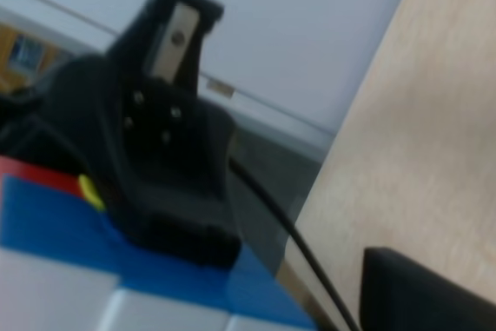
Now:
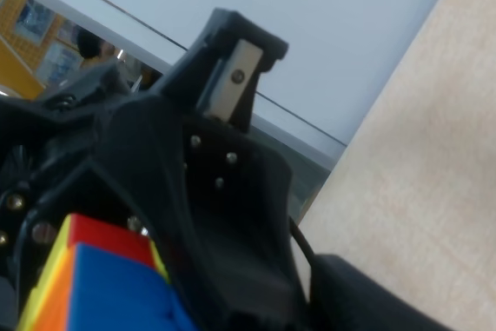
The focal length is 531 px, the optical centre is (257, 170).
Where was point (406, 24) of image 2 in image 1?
[380, 11]
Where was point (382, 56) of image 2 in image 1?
[361, 44]
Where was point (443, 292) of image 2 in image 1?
[440, 260]
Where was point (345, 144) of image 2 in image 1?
[334, 134]
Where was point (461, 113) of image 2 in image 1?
[441, 87]
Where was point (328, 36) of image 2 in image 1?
[307, 30]
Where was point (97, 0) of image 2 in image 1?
[79, 18]
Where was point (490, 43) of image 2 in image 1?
[461, 16]
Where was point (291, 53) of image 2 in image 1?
[272, 50]
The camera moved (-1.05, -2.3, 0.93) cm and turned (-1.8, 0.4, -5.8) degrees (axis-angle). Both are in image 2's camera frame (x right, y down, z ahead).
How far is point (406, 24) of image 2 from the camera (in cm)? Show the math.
Match in image 1: (380, 11)
Lens distortion: small
Without the rotation = (380, 11) rotated by (1.8, -0.4, 5.8) degrees = (394, 6)
Parallax in y = 6 - 24 = -18 px
Pixels from centre = 6 - 170 = -164 px
Depth = (focal length * move down - pixels from centre * move ahead) / parallax = (531 * (-2.3) - (-164) * 0.93) / (-18) = (-1221.3 - (-152.52)) / (-18) = -1068.78 / (-18) = 59.4 cm
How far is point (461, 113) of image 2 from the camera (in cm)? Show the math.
Match in image 1: (441, 87)
Lens distortion: small
Without the rotation = (441, 87) rotated by (1.8, -0.4, 5.8) degrees = (446, 89)
Parallax in y = 89 - 113 = -24 px
Pixels from centre = 89 - 170 = -81 px
Depth = (focal length * move down - pixels from centre * move ahead) / parallax = (531 * (-2.3) - (-81) * 0.93) / (-24) = (-1221.3 - (-75.33)) / (-24) = -1145.97 / (-24) = 47.7 cm
